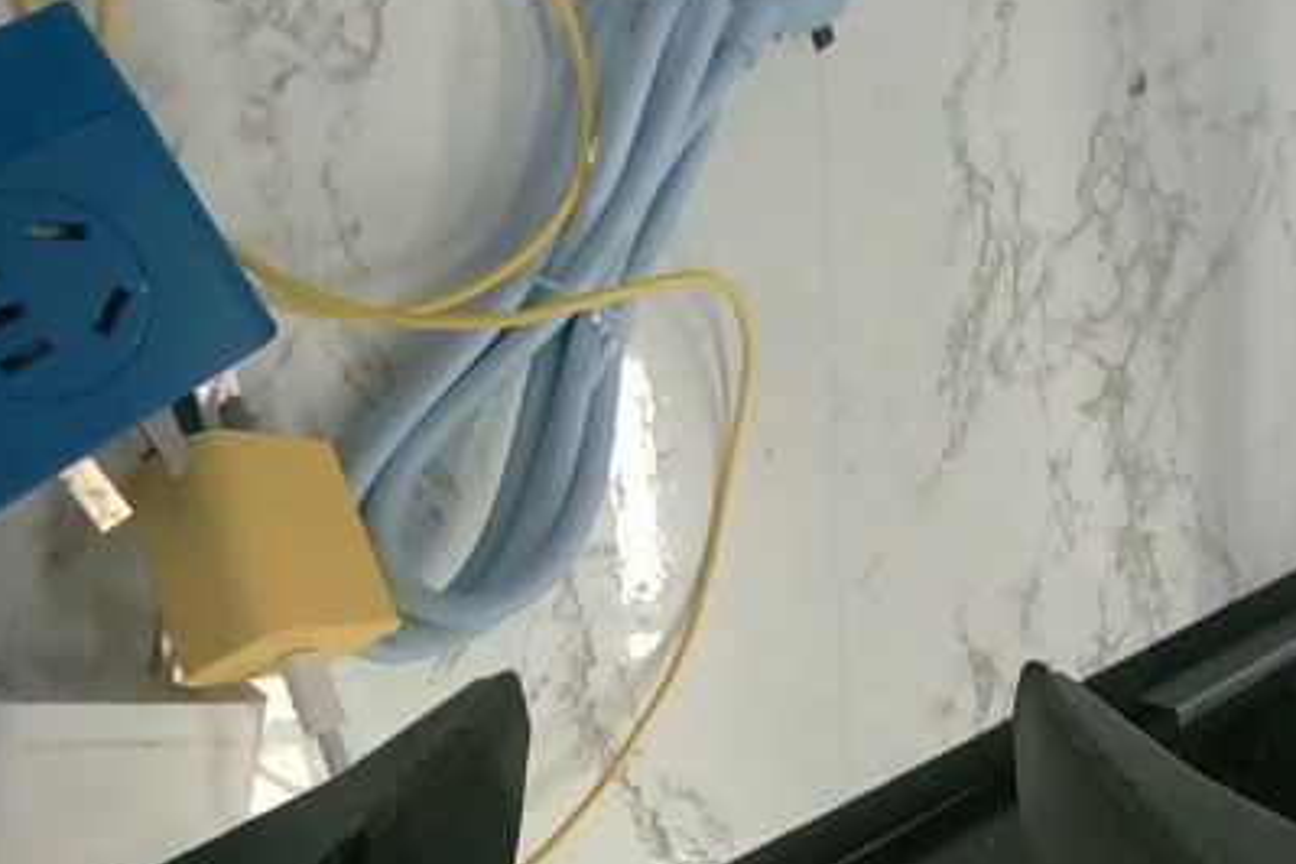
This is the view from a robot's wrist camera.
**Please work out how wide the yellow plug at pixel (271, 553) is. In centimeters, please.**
approximately 4.1cm

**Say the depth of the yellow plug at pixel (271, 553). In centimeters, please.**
approximately 23.8cm

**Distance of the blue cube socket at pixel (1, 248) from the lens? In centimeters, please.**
approximately 18.5cm

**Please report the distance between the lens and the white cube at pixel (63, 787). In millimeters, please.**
approximately 232mm

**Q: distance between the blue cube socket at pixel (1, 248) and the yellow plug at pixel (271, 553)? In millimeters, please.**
approximately 73mm

